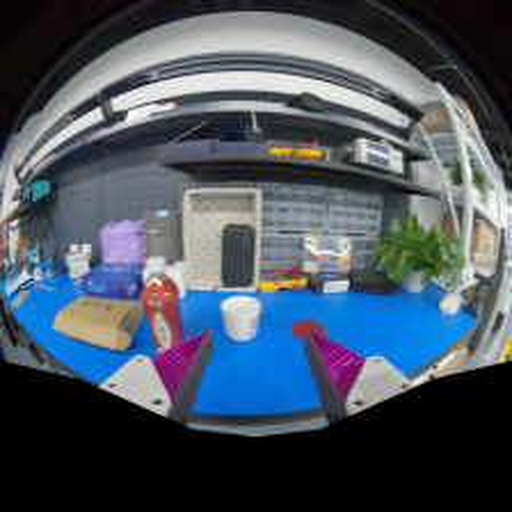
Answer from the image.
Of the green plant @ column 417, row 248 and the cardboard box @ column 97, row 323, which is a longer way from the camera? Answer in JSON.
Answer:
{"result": "green plant"}
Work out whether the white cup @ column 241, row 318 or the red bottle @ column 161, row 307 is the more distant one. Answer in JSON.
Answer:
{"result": "white cup"}
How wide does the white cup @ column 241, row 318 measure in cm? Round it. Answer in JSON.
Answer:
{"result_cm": 8}
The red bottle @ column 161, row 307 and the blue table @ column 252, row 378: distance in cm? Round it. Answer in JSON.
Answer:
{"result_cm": 21}
